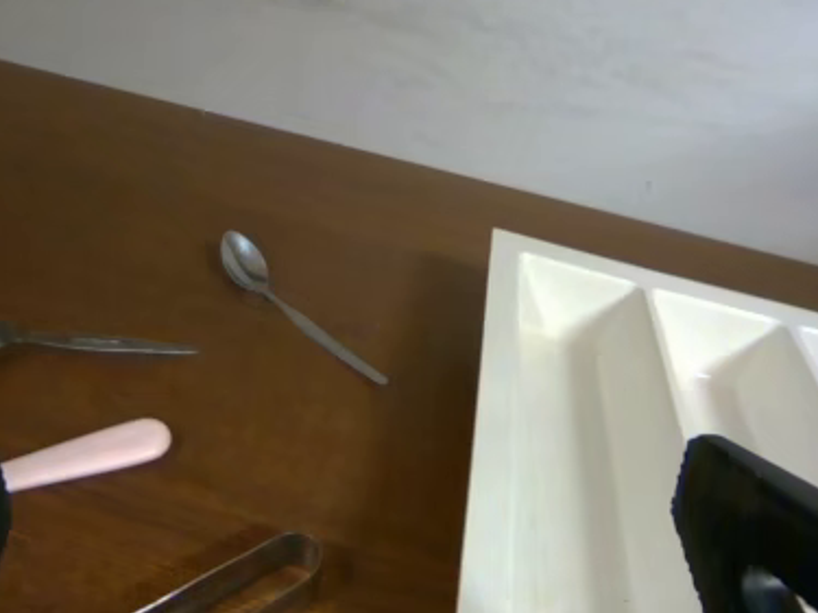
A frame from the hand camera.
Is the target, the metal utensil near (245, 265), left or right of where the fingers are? Left
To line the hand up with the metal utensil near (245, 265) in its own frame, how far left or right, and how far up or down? Left by 6.2 centimeters and down by 13.9 centimeters
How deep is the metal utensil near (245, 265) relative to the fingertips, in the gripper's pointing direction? 30.6 centimeters
